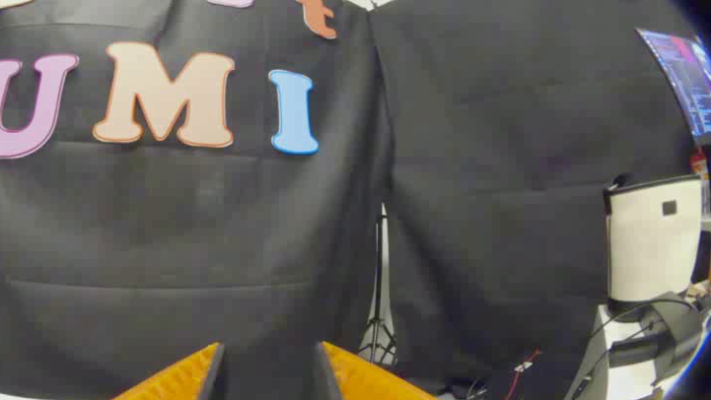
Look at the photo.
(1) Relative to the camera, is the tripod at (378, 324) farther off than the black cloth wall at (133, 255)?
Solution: yes
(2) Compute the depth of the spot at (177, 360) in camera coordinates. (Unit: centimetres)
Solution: Looks like 51.0 centimetres.
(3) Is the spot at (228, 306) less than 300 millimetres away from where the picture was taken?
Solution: no
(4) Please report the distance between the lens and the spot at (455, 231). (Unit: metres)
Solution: I'd estimate 0.879 metres.
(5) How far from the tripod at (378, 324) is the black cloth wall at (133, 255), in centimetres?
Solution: Close to 78.7 centimetres.
